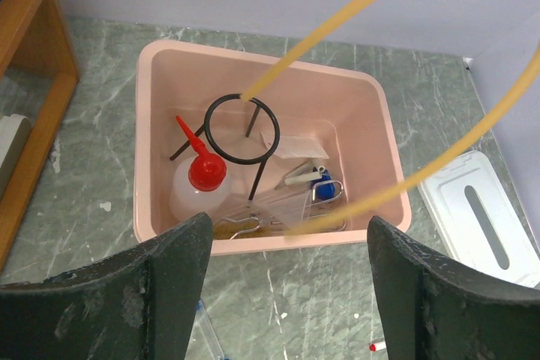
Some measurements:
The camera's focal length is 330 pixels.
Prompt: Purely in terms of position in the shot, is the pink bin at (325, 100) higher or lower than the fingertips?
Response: higher

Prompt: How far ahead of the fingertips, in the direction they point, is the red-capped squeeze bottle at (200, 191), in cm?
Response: 11.3 cm

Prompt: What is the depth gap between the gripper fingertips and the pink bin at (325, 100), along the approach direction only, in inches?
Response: 11.5 in

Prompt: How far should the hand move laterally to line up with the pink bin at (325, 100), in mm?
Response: 36 mm to the right

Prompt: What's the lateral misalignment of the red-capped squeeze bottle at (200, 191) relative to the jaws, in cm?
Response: 9.5 cm to the left

